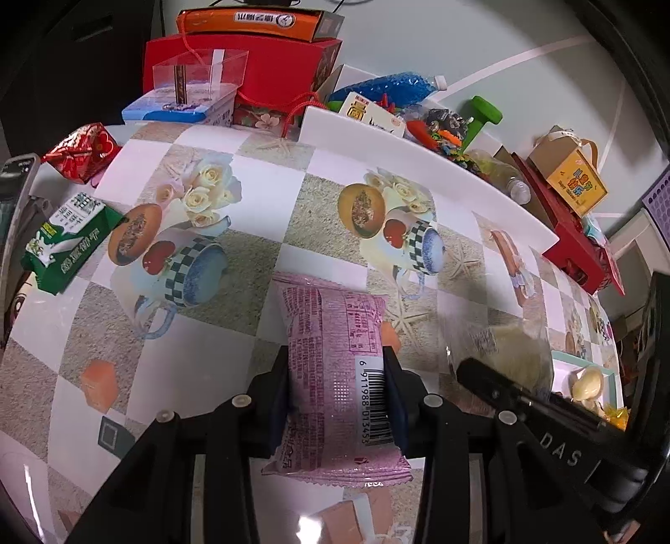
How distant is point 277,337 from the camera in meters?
0.140

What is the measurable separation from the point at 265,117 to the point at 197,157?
22.7 centimetres

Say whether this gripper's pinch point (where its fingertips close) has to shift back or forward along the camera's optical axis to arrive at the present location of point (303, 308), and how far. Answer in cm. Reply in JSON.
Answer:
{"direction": "back", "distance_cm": 2.3}

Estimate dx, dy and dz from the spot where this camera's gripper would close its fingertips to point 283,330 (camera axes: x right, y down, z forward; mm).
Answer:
(-28, -11, 12)

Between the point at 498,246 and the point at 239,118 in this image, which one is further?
the point at 239,118

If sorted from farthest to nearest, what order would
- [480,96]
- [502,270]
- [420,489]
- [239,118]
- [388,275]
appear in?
[480,96], [239,118], [502,270], [388,275], [420,489]

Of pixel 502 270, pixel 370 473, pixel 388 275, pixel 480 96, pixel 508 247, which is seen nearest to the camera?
pixel 370 473

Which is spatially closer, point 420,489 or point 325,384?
point 325,384

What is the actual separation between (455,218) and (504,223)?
12.0 cm

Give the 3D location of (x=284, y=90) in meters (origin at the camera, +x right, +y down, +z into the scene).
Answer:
(-0.069, -0.276, 0.278)

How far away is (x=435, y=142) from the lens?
337 millimetres

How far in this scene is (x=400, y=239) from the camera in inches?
7.74

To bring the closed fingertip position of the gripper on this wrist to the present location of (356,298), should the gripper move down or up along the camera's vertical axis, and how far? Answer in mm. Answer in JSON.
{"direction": "up", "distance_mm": 30}

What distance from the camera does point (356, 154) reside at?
0.245 m

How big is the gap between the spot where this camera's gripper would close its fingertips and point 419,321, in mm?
75

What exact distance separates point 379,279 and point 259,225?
0.091 meters

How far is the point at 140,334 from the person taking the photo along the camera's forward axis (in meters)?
0.113

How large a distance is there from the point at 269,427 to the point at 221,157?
194 millimetres

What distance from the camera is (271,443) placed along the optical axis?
0.066m

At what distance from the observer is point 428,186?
26.2cm

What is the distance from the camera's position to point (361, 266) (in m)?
0.178

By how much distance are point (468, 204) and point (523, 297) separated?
0.128 m

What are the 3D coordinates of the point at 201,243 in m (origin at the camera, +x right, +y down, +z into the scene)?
(-0.086, -0.029, 0.150)

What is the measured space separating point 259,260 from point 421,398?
12.3cm

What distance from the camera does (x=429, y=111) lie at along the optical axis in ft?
1.316

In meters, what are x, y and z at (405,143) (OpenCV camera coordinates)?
(0.074, -0.151, 0.231)

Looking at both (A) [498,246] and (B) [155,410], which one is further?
(A) [498,246]
